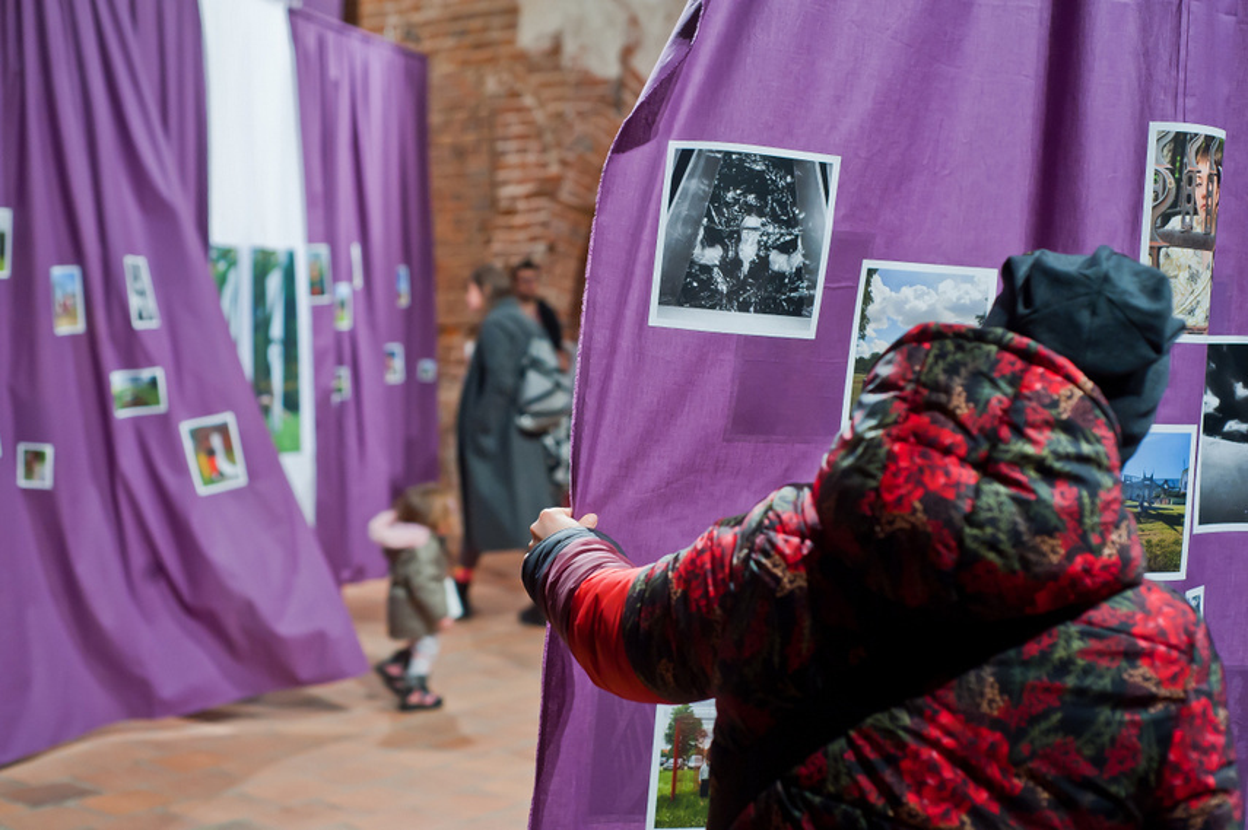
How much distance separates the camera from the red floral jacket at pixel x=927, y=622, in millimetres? 2005 millimetres
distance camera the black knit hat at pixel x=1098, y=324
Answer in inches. 80.8 inches
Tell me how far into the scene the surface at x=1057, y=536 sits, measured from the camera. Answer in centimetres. 196.0 centimetres
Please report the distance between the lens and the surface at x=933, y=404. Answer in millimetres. 1997 millimetres
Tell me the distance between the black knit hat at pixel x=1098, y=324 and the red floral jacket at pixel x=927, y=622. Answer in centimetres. 41.0 centimetres
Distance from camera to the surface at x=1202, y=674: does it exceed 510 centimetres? No
